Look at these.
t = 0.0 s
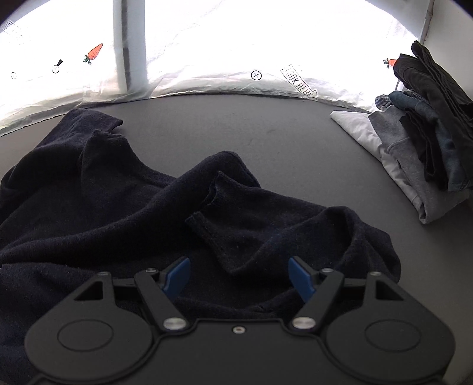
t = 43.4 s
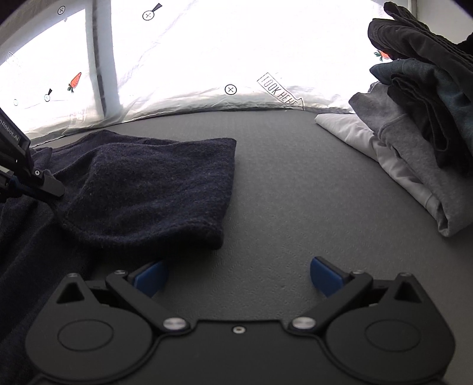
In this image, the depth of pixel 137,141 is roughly 30.6cm.
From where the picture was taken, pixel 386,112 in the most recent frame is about 23.2cm away.
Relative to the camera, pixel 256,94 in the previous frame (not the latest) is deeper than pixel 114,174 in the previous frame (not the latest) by 29.9cm.
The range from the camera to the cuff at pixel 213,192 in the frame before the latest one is 20.6cm.
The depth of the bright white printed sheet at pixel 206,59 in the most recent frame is 43.6cm.
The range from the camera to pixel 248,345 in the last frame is 4.8cm.
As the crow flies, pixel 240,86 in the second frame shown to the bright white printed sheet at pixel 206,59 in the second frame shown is 10.9cm.
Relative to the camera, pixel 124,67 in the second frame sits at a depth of 40.7cm.
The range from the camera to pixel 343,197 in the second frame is 22.1cm.
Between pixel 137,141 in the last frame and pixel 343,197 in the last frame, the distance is 30.0cm.
